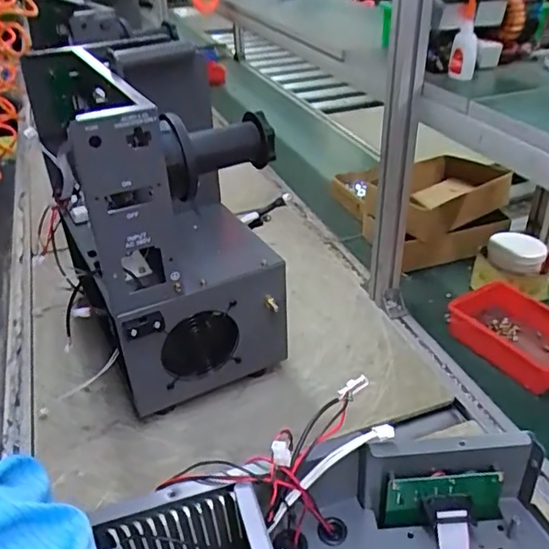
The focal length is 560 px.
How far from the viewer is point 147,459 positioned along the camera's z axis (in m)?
0.762

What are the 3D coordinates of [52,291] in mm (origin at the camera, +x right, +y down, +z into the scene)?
(-406, 31, 1023)

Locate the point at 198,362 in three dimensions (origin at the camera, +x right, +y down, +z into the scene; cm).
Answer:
(-10.7, 12.4, 78.5)

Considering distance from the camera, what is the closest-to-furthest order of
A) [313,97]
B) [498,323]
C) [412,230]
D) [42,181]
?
[498,323]
[412,230]
[42,181]
[313,97]

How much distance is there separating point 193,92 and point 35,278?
54.1 centimetres

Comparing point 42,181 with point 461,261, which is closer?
point 461,261

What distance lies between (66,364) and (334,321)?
460 millimetres

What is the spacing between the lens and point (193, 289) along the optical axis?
2.342 feet

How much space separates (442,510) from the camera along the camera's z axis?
1.610 feet

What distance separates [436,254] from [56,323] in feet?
2.438

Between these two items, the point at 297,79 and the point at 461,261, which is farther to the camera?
the point at 297,79

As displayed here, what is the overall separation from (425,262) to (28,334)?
2.524 ft

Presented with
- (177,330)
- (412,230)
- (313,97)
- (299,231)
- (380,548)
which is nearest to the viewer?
(380,548)

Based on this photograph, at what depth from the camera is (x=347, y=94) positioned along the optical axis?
203.1cm

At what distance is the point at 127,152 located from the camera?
597 millimetres

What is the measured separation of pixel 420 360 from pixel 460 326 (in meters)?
0.086

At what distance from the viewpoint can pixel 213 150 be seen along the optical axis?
2.559ft

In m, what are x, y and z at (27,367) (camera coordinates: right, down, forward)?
(-0.402, 0.151, 0.911)

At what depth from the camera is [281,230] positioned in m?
1.263

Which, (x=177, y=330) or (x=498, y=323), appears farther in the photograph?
(x=498, y=323)

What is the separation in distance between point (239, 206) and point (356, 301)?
29.9 cm

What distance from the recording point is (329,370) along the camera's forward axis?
89.9cm

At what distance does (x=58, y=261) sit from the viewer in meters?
1.011
